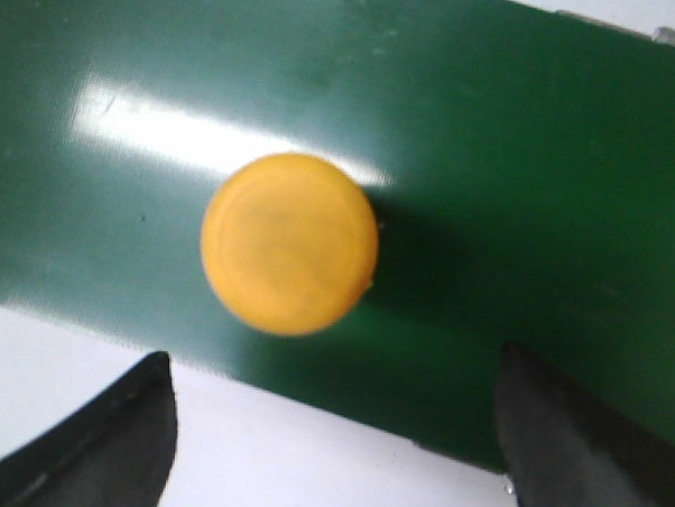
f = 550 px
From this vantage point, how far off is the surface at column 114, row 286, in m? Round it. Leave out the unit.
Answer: 0.20
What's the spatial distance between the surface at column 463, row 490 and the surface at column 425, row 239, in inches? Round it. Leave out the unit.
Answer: 6
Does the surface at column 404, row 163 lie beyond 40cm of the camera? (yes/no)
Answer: No
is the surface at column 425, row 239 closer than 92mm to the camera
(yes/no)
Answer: No
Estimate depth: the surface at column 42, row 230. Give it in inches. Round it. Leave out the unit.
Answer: 8
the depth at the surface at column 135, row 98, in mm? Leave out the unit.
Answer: 191
